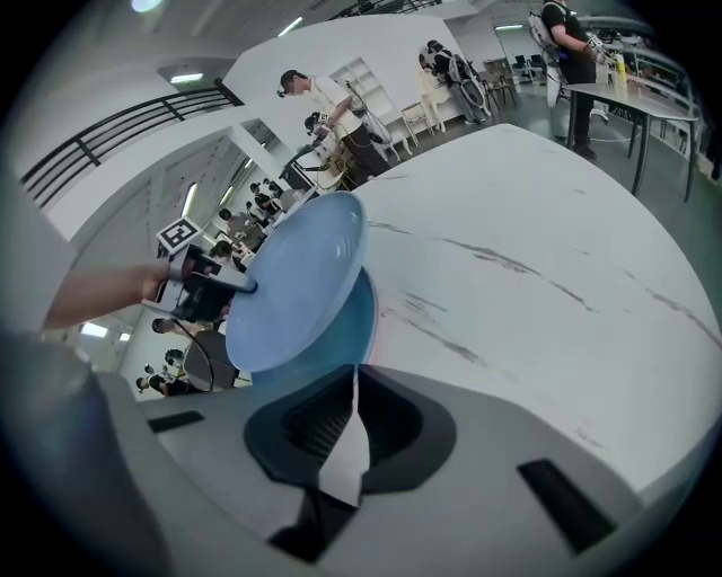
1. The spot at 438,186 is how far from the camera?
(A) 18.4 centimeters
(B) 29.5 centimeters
B
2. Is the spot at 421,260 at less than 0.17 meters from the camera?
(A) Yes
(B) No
B
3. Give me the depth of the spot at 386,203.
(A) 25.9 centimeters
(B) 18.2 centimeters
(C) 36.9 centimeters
C
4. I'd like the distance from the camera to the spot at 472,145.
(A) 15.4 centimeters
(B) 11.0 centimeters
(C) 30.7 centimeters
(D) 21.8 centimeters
C
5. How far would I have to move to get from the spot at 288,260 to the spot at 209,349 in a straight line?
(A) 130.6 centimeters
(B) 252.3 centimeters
A
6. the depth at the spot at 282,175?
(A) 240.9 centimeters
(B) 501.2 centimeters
A
